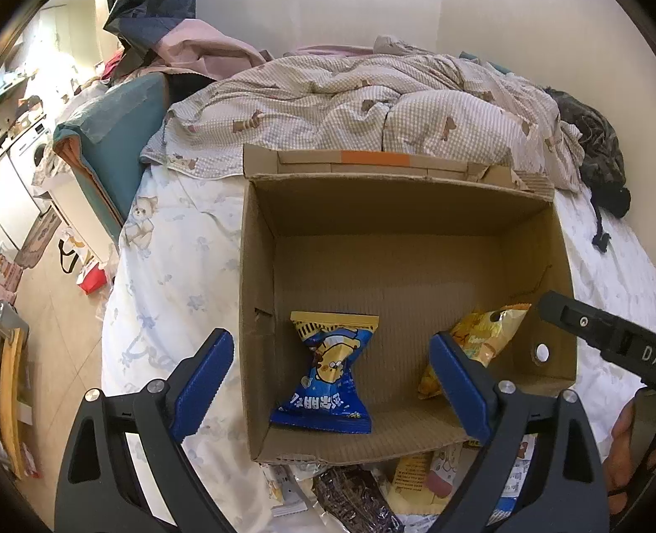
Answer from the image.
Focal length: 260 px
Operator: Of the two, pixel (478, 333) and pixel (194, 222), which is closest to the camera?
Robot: The closer one is pixel (478, 333).
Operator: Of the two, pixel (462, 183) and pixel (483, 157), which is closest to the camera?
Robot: The closer one is pixel (462, 183).
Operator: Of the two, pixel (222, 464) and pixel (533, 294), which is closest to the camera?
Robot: The closer one is pixel (222, 464).
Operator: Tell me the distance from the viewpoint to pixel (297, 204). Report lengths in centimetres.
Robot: The camera is 19.0 centimetres from pixel (297, 204).
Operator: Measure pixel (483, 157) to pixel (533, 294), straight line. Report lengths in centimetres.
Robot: Close to 24.7 centimetres.
